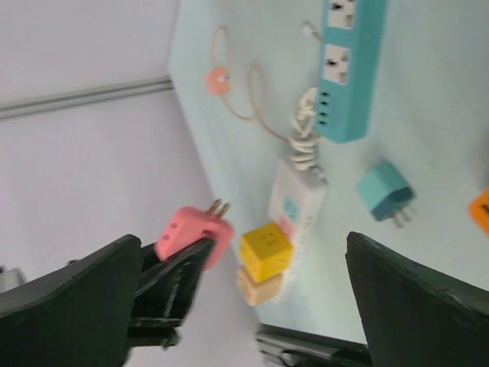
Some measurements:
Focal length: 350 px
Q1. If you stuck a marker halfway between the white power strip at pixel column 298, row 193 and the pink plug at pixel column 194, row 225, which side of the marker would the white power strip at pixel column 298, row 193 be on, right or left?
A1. Right

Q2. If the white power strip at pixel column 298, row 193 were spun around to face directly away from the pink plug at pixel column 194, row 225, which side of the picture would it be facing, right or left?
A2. Right

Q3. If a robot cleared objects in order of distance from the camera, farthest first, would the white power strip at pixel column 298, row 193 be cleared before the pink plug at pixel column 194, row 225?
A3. Yes

